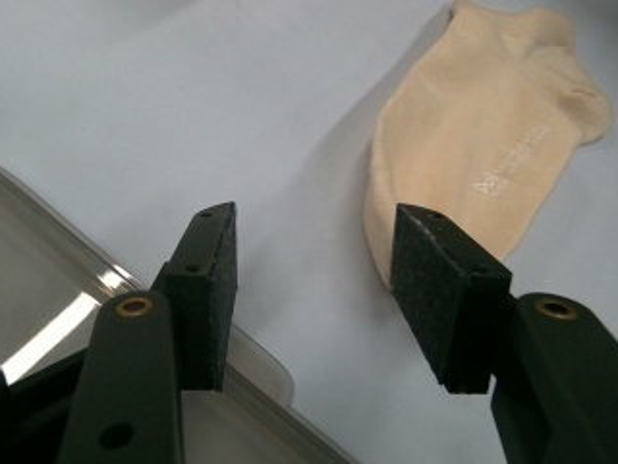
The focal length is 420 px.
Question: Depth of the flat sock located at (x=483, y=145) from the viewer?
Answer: About 0.189 m.

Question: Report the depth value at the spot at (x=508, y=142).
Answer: 0.193 m.

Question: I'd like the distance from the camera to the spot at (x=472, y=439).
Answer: It's 0.134 m away.

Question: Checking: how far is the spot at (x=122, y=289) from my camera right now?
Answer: 0.117 m, roughly.

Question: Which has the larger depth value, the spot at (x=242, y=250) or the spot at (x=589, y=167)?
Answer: The more distant is the spot at (x=589, y=167).

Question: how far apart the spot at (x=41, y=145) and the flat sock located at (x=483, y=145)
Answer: My estimate is 0.173 m.

